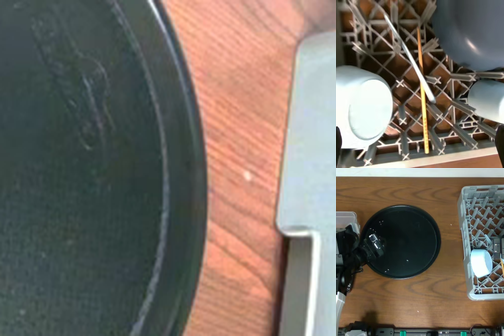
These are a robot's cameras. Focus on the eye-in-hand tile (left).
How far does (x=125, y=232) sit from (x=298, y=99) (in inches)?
8.37

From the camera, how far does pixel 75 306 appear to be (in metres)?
0.361

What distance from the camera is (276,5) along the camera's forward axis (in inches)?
21.57

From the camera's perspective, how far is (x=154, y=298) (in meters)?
0.406

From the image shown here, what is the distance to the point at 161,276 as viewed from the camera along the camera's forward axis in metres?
0.414

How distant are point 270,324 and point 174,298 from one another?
0.352 ft

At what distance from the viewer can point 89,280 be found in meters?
0.371

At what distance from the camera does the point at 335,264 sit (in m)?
0.472

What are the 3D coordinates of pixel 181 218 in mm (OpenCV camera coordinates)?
(7, 33, 430)

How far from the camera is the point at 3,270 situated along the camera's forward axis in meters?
0.331

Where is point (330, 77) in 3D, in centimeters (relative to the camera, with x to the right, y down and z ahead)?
(11.7, -6.6, 53.8)

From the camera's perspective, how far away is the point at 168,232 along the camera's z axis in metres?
0.422

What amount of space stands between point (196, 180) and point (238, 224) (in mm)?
62

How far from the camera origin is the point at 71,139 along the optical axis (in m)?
0.376

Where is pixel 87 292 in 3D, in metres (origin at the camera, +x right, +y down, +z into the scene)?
(-0.046, 0.071, 0.370)

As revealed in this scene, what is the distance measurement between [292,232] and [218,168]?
0.255 feet
